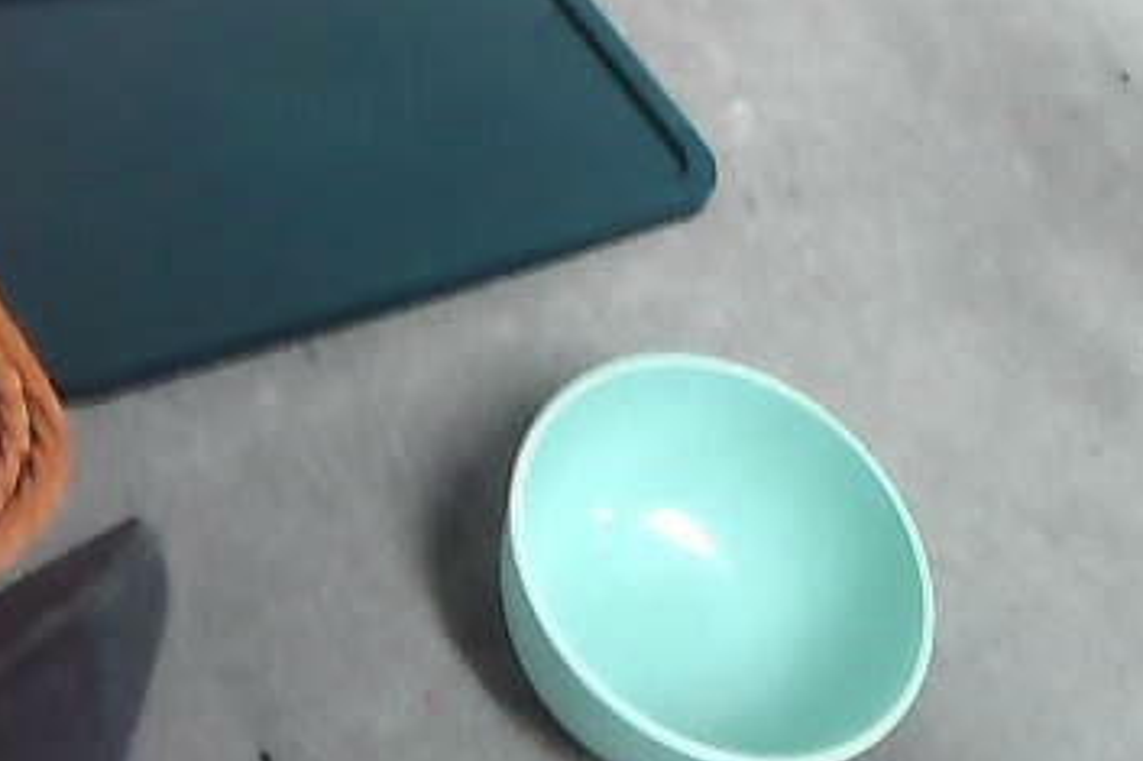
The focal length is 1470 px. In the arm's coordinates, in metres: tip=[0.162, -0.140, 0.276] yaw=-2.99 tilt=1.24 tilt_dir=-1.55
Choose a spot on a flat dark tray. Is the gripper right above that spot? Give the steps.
Flat dark tray: pixel (270, 144)
Going straight down, the gripper lands: below the picture
Error right in the picture ≈ -0.066 m
Error up in the picture ≈ 0.304 m
Picture right, in the arm's axes = (cos(yaw), sin(yaw)) = (cos(-2.99), sin(-2.99)) = (-0.989, -0.151)
Picture up, in the arm's axes = (-sin(yaw), cos(yaw)) = (0.151, -0.989)
Move = error right × picture right + error up × picture up = -0.066 × (-0.989, -0.151) + 0.304 × (0.151, -0.989) = (0.111, -0.291) m
Target = tip + move = (0.162, -0.140) + (0.111, -0.291) = (0.273, -0.431) m
Distance to move = √(0.111² + (-0.291)²) = 0.311 m
Lined up (within 0.02 m)? 0.311 ≥ 0.02, so no
